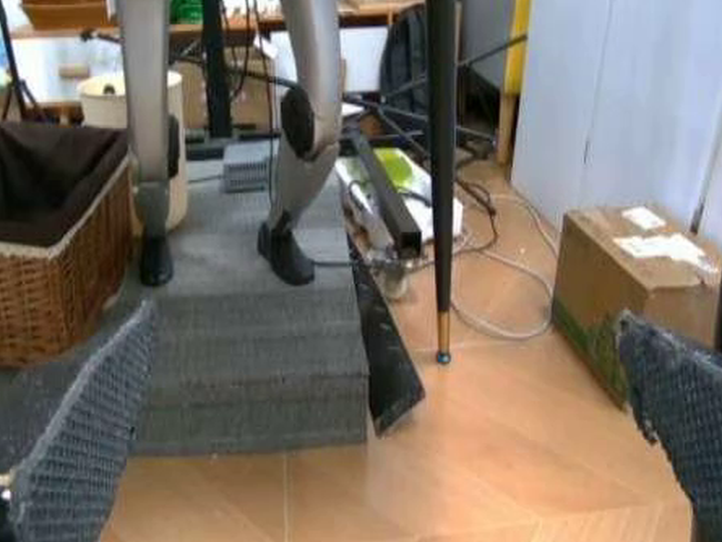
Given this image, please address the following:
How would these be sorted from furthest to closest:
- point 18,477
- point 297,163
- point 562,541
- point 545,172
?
1. point 545,172
2. point 297,163
3. point 562,541
4. point 18,477

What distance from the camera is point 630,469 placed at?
0.926 m

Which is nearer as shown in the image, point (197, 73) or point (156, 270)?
point (156, 270)

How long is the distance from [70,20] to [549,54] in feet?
5.876

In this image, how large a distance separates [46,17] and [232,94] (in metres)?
0.787

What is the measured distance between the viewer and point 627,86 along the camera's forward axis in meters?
1.327

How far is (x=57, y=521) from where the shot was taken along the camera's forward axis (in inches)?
2.89

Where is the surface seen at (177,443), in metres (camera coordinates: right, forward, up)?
(-0.337, 0.925, -0.237)

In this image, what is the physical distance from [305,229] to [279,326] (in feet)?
1.224

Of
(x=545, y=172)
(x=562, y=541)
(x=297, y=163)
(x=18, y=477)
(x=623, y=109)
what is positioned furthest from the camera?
(x=545, y=172)

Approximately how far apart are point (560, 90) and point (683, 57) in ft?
1.596

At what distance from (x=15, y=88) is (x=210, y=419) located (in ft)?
5.069

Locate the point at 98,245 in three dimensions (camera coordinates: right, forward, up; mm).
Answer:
(-539, 1036, 39)

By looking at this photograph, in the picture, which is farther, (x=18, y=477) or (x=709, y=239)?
(x=709, y=239)

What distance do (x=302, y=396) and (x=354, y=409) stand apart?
97 millimetres

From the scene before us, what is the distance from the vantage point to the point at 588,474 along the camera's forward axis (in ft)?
3.003

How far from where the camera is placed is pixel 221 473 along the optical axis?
0.902 meters

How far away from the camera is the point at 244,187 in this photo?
1595 millimetres

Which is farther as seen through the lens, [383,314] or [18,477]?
[383,314]

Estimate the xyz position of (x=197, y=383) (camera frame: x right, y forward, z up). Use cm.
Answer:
(-29.3, 90.6, -15.0)

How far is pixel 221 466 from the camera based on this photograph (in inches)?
36.06

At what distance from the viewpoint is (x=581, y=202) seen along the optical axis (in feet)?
5.098

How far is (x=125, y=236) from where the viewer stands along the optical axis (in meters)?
1.208
